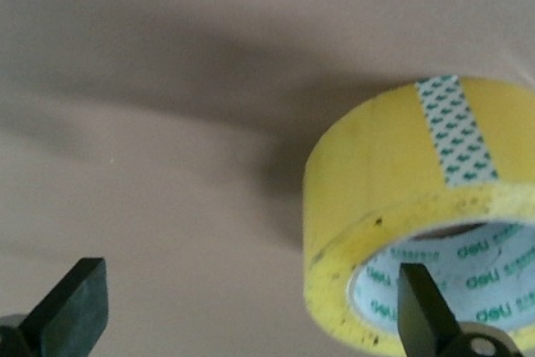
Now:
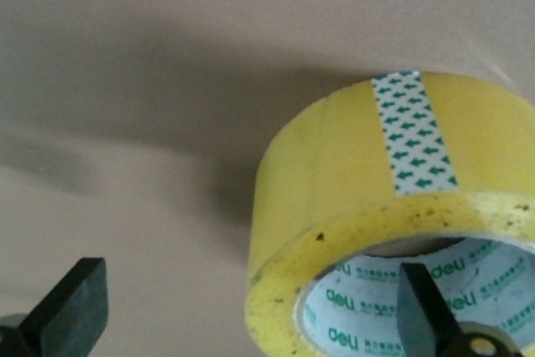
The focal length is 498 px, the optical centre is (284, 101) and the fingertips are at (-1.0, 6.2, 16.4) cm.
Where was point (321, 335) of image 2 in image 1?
[366, 307]
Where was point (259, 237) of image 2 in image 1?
[318, 219]
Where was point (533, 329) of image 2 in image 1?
out of view
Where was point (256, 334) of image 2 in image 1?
[311, 305]
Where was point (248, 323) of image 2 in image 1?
[306, 295]
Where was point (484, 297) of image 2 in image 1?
[507, 274]
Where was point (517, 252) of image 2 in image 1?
out of view
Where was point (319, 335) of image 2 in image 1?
[364, 307]
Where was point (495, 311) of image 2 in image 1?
[517, 286]
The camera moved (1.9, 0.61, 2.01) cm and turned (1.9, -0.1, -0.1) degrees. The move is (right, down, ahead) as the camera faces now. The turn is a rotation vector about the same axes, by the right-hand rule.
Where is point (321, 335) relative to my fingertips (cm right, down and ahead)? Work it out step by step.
In image 1: (366, 307)
Lens distortion: small
Without the rotation = (366, 307) rotated by (-1.9, 0.1, 0.1) degrees = (368, 327)
Disparity in x = 368 - 321 = 47 px
Pixels from centre = 368 - 284 = 84 px
Depth = (focal length * move right - pixels from centre * move ahead) / disparity = (498 * 1.9 - 84 * 2.01) / 47 = (946.2 - 168.84) / 47 = 777.36 / 47 = 16.5 cm
Right of the camera = (x - centre x) * depth / focal length = (321 - 284) * 16.5 / 498 = 1.2 cm
Down from the camera = (y - centre y) * depth / focal length = (335 - 101) * 16.5 / 498 = 7.8 cm
From the fingertips = (right, down, depth) - fingertips = (1.2, 7.8, 16.5) - (-1.0, 6.2, 16.4) = (2.2, 1.6, 0.1) cm
Between the fingers? maybe
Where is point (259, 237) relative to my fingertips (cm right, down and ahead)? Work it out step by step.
In image 1: (318, 219)
Lens distortion: small
Without the rotation = (318, 219) rotated by (-1.9, 0.1, 0.1) degrees = (319, 237)
Disparity in x = 319 - 259 = 60 px
Pixels from centre = 319 - 284 = 35 px
Depth = (focal length * move right - pixels from centre * move ahead) / disparity = (498 * 1.9 - 35 * 2.01) / 60 = (946.2 - 70.35) / 60 = 875.85 / 60 = 14.6 cm
Right of the camera = (x - centre x) * depth / focal length = (259 - 284) * 14.6 / 498 = -0.7 cm
Down from the camera = (y - centre y) * depth / focal length = (237 - 101) * 14.6 / 498 = 4.0 cm
From the fingertips = (right, down, depth) - fingertips = (-0.7, 4.0, 14.6) - (-1.0, 6.2, 16.4) = (0.3, -2.2, -1.8) cm
Between the fingers? no
